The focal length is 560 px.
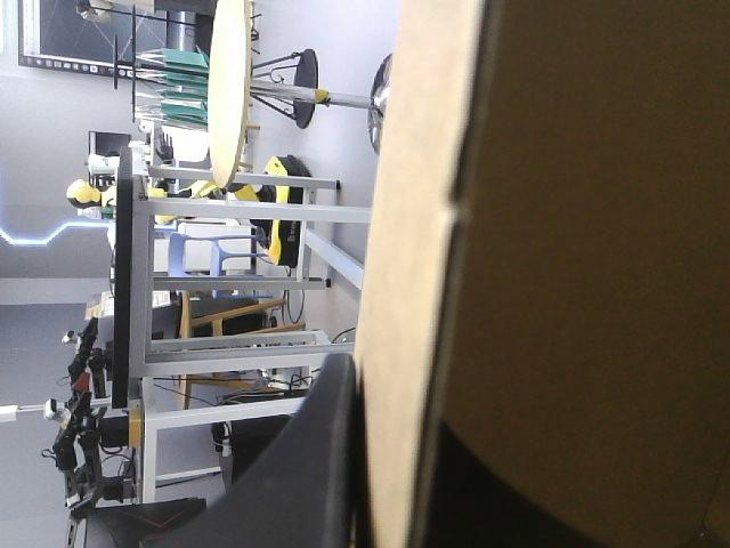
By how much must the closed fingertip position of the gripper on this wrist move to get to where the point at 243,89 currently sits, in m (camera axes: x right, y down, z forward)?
(-0.390, -0.551, 1.760)

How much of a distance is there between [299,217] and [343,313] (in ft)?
3.495

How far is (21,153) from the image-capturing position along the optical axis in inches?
184.74

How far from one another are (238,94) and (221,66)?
396 millimetres

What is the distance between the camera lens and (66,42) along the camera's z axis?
4.636 m

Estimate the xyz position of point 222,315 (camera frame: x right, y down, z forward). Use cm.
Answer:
(-91.1, 46.3, 374.1)

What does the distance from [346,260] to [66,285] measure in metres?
3.435

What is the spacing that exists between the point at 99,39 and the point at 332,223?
3.073 m

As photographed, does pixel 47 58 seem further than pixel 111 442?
Yes

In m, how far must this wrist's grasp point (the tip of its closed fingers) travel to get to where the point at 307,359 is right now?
2.129

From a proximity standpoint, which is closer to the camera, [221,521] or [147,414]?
[221,521]

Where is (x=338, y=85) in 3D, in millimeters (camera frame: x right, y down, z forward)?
(-120, -865, 3036)

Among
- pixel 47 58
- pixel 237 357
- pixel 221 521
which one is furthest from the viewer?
pixel 47 58

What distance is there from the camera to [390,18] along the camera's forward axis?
2.481 meters

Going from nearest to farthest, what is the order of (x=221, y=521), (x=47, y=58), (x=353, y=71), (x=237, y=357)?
(x=221, y=521) < (x=237, y=357) < (x=353, y=71) < (x=47, y=58)

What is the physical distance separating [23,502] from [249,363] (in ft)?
6.858

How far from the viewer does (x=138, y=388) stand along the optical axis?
228.1 centimetres

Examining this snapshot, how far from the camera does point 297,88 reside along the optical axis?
2.342m

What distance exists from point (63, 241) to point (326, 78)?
3076 mm

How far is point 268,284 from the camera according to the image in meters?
3.183

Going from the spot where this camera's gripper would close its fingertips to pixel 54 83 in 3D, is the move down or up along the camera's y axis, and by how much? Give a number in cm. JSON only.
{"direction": "up", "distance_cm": 135.7}

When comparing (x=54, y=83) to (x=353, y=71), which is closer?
(x=353, y=71)

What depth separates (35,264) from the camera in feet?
16.078

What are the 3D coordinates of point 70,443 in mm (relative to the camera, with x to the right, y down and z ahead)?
(-1154, 787, 2267)

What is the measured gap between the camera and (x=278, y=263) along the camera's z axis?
3560 mm

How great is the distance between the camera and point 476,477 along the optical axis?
7.3cm

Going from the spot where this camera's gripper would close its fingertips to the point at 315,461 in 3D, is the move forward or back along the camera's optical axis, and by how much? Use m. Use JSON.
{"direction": "back", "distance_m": 0.043}
